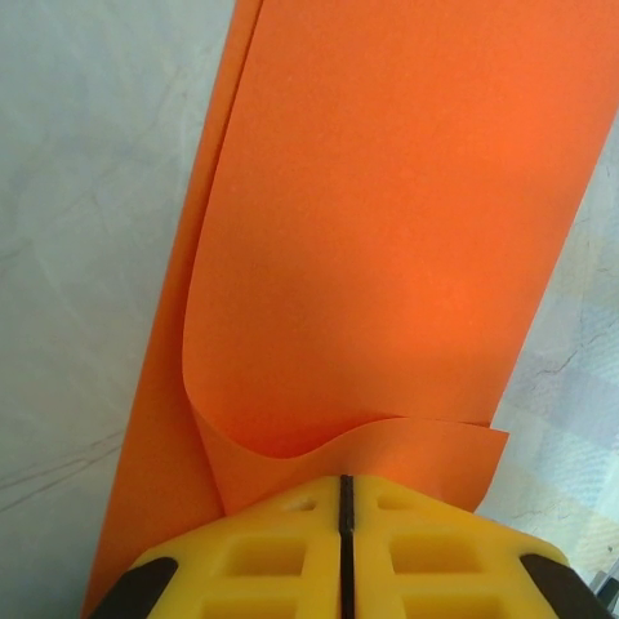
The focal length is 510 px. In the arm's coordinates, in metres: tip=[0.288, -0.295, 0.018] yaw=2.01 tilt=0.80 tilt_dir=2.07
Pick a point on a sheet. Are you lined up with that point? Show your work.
Sheet: pixel (387, 219)
Spot straight below the gripper: (337, 497)
Error right in the picture ≈ 0.010 m
Error up in the picture ≈ 0.050 m
Picture right, in the arm's axes = (cos(yaw), sin(yaw)) = (cos(2.01), sin(2.01)) = (-0.425, 0.905)
Picture up, in the arm's axes = (-sin(yaw), cos(yaw)) = (-0.905, -0.425)
Move = error right × picture right + error up × picture up = 0.010 × (-0.425, 0.905) + 0.050 × (-0.905, -0.425) = (-0.050, -0.012) m
New position = tip + move = (0.288, -0.295) + (-0.050, -0.012) = (0.238, -0.307) m
Distance to move = √((-0.050)² + (-0.012)²) = 0.051 m
Lined up (within 0.02 m)? 0.051 ≥ 0.02, so no
